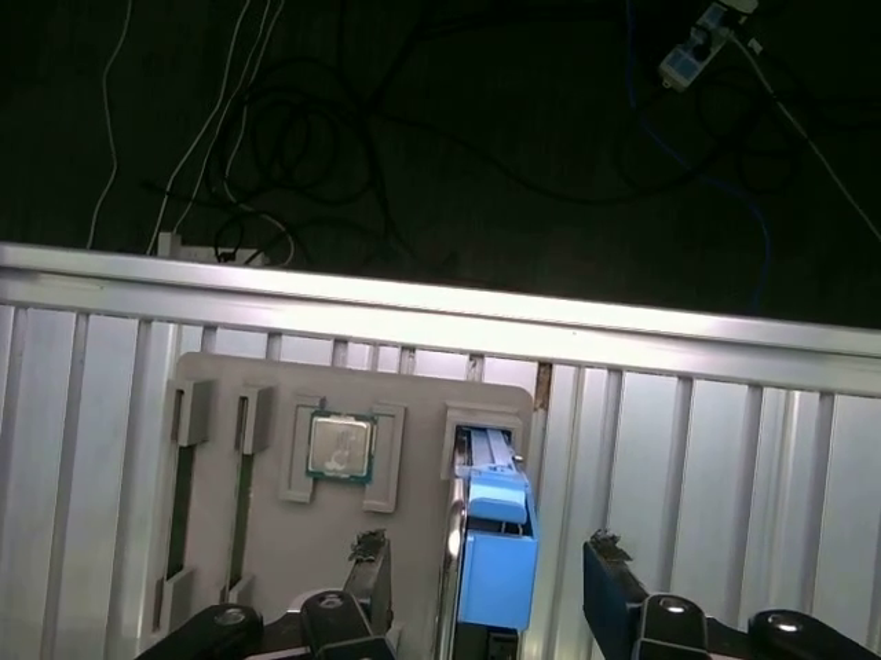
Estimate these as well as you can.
Operator: Tell me if the processor chip is wider than 2 cm.
Robot: yes
Operator: Checking: how far is the grey parts holder from my camera right now? (in centimetres) Use a full sentence.
Robot: From where the picture was taken, the grey parts holder is about 31.3 cm away.
Operator: Who's farther from the camera here, the disk or the processor chip? Use a full sentence.
Robot: Between the disk and the processor chip, the greater distance from the camera belongs to the processor chip.
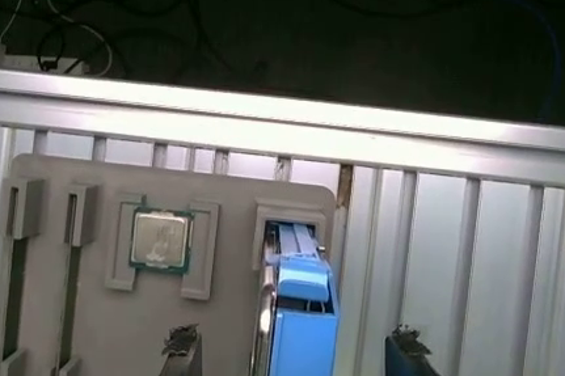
Operator: Checking: how far is the processor chip from my camera right now? (in centimetres) Use a full sentence.
Robot: From where the picture was taken, the processor chip is about 31.3 cm away.
Operator: Who's farther from the camera here, the disk or the grey holder tray? Use a full sentence.
Robot: Between the disk and the grey holder tray, the greater distance from the camera belongs to the grey holder tray.
